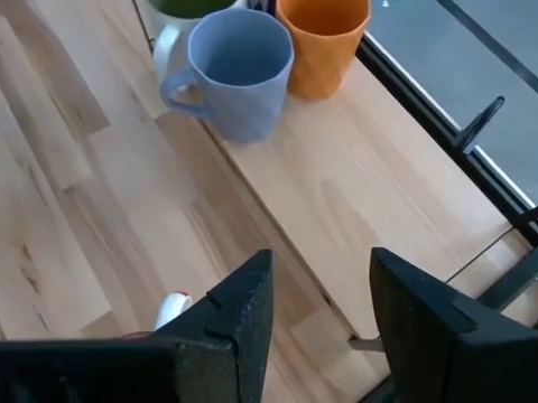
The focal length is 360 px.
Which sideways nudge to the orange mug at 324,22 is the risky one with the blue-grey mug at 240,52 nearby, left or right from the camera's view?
left
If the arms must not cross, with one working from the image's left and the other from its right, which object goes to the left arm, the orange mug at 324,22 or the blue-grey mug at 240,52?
the blue-grey mug
